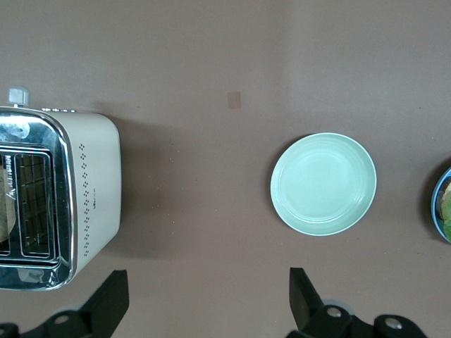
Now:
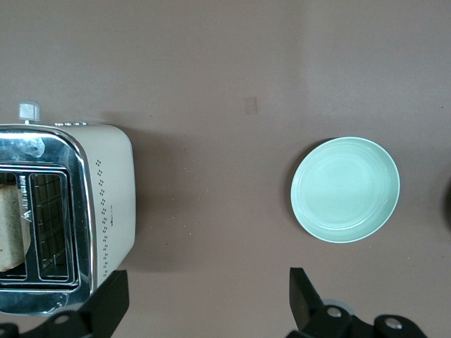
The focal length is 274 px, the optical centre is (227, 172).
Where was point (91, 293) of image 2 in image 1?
[71, 273]
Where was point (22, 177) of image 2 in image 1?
[8, 157]
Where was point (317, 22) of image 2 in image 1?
[300, 21]
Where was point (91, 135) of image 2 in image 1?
[77, 121]
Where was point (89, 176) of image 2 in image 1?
[72, 158]
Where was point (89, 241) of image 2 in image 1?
[69, 220]
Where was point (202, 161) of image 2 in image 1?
[187, 152]
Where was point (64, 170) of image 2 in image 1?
[47, 152]
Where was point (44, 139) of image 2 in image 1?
[29, 122]
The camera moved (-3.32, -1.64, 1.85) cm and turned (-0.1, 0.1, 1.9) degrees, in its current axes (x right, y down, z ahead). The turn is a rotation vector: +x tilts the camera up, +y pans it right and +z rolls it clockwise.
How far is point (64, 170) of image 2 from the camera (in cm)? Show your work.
In image 1: (47, 152)
Lens distortion: small
Without the rotation = (47, 152) rotated by (0.1, -0.1, -1.9) degrees = (46, 157)
Disparity in x = 46 - 64 = -18 px
Pixels from centre = 46 - 227 = -181 px
Depth = (focal length * move right - pixels from centre * move ahead) / disparity = (274 * (-3.32) - (-181) * 1.85) / (-18) = (-909.68 - (-334.85)) / (-18) = -574.83 / (-18) = 31.9 cm
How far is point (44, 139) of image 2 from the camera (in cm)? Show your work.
In image 1: (29, 122)
Lens distortion: small
Without the rotation = (29, 122) rotated by (0.1, -0.1, -1.9) degrees = (27, 128)
Disparity in x = 27 - 44 = -17 px
Pixels from centre = 27 - 227 = -200 px
Depth = (focal length * move right - pixels from centre * move ahead) / disparity = (274 * (-3.32) - (-200) * 1.85) / (-17) = (-909.68 - (-370)) / (-17) = -539.68 / (-17) = 31.7 cm
